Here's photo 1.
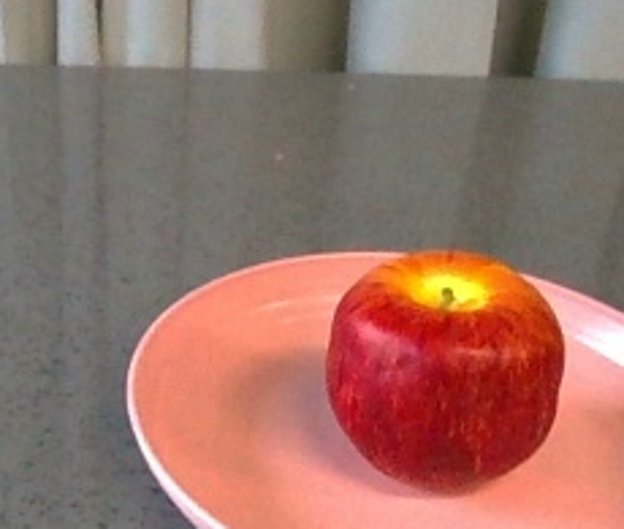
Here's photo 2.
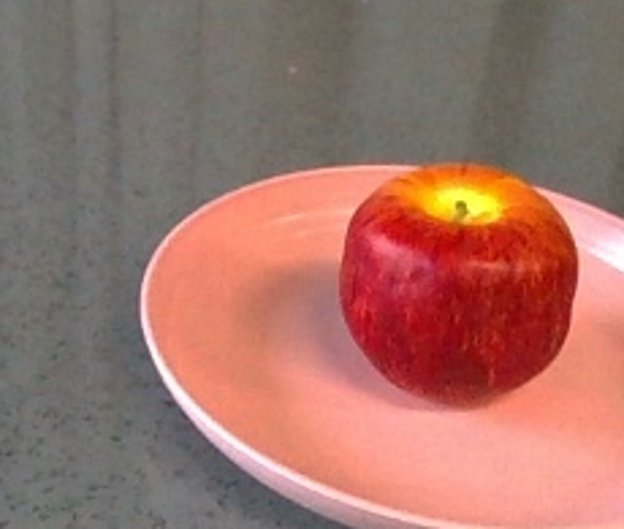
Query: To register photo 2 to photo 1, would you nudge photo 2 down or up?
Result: down
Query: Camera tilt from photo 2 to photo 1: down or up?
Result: up
